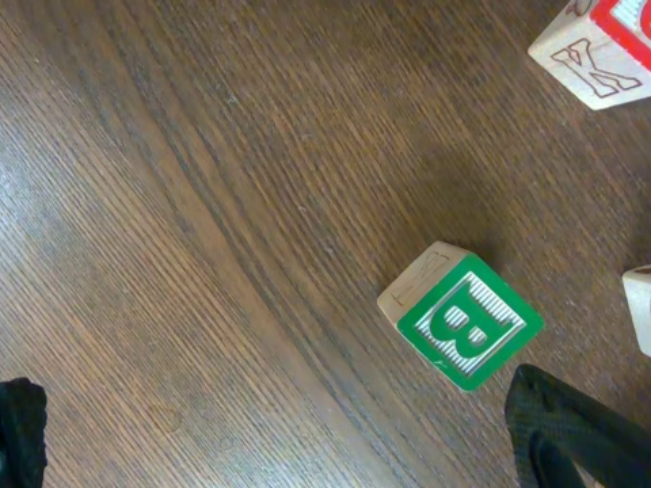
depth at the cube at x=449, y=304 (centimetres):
15.7
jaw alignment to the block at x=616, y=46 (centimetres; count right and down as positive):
(+11.8, -6.8)
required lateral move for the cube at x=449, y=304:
right
